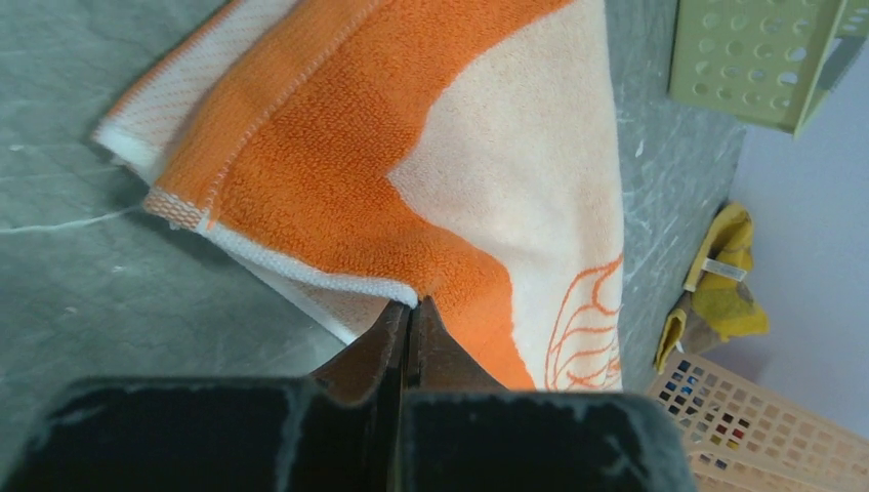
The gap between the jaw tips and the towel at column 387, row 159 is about 49 millimetres.
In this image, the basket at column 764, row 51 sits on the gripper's right.
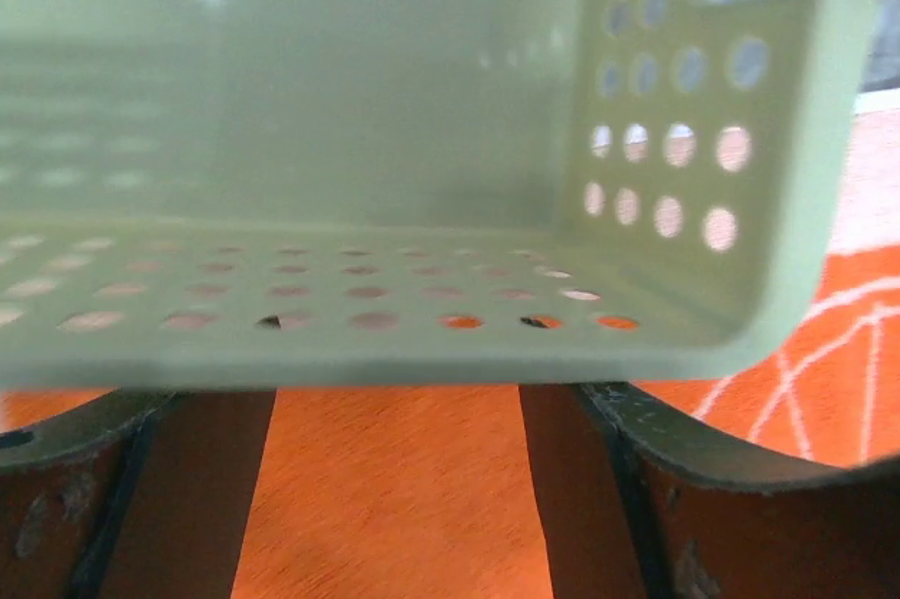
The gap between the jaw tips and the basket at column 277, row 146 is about 62 millimetres.
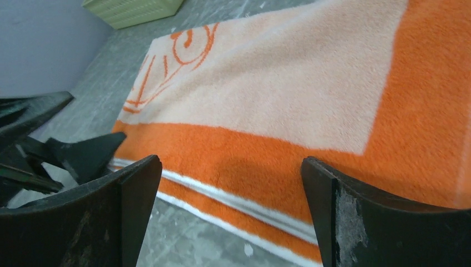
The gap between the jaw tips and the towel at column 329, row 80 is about 89 millimetres.
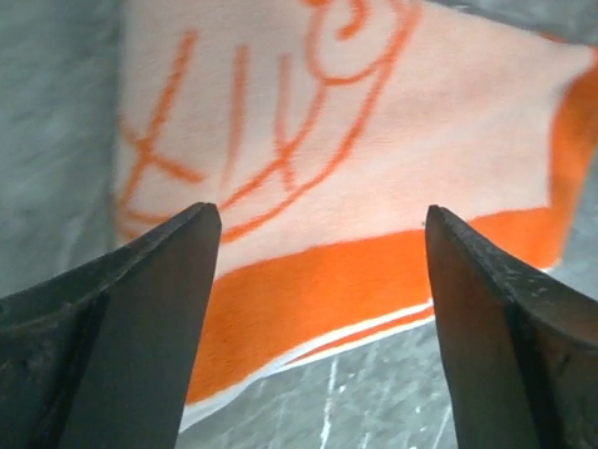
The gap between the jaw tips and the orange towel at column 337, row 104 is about 112 millimetres.
